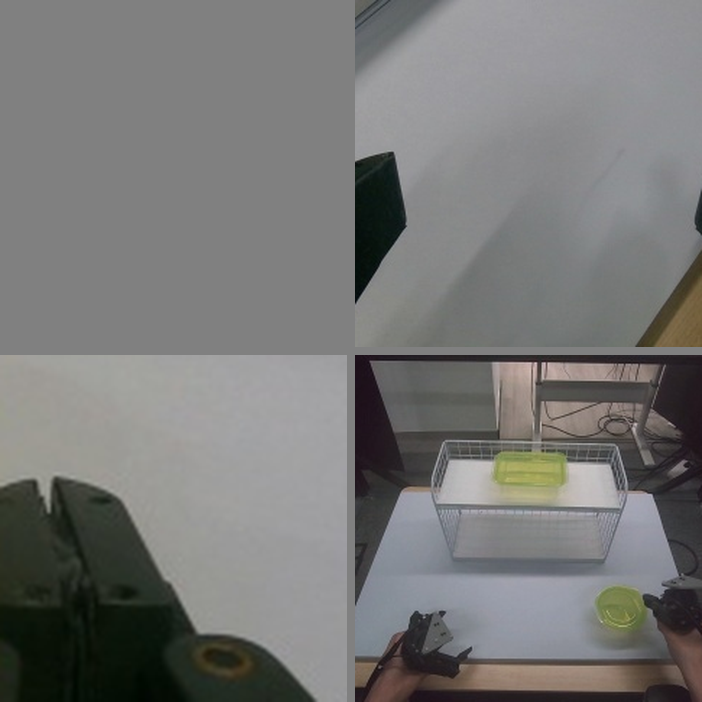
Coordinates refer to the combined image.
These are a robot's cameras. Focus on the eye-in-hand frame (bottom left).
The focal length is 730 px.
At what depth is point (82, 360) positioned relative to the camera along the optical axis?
7.50 inches

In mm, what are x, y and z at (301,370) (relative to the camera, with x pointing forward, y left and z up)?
(201, -31, 41)

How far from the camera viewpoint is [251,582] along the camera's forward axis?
17.3 centimetres

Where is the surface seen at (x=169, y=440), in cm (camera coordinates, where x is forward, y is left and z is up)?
(18.5, 0.2, 2.2)

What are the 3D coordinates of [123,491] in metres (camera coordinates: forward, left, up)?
(0.176, 0.013, 0.009)

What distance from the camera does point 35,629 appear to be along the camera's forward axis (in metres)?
0.078

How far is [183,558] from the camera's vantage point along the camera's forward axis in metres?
0.172

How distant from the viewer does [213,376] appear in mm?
195

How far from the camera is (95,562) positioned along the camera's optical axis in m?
0.087

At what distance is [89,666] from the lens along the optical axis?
8.1cm

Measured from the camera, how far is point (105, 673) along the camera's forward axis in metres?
0.080

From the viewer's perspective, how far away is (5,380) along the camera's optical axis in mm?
184
